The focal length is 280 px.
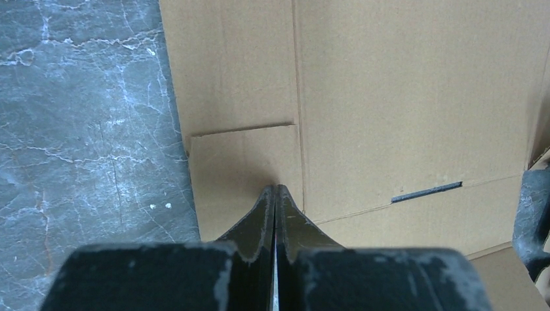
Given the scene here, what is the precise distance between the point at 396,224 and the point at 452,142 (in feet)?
0.22

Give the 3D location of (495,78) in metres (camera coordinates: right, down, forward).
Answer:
(0.144, -0.050, 0.181)

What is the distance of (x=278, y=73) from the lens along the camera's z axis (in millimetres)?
139

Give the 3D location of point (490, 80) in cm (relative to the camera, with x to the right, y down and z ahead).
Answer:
(13.9, -4.9, 17.9)

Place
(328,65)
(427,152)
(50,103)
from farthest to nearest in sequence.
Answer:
1. (427,152)
2. (328,65)
3. (50,103)

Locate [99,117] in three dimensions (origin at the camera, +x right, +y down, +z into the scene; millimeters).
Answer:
(-76, -17, 123)

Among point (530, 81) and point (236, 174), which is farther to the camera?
point (530, 81)

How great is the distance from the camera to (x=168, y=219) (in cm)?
14.3

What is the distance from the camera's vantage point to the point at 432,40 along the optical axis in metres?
0.16

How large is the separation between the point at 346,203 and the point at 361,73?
0.08m

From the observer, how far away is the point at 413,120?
0.17 metres

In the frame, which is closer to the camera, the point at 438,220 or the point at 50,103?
the point at 50,103

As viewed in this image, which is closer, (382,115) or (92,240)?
(92,240)

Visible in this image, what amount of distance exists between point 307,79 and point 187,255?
125 mm

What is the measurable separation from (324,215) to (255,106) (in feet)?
0.25

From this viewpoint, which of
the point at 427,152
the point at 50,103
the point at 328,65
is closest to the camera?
the point at 50,103

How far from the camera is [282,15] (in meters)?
0.13

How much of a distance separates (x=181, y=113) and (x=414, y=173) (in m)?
0.14

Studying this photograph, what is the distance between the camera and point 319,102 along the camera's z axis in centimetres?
14.9

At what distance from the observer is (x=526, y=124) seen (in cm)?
19.9

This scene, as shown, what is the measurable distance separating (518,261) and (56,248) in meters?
0.32

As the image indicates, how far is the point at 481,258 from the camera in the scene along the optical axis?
22.1cm

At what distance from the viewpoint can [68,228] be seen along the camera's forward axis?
13.1 centimetres
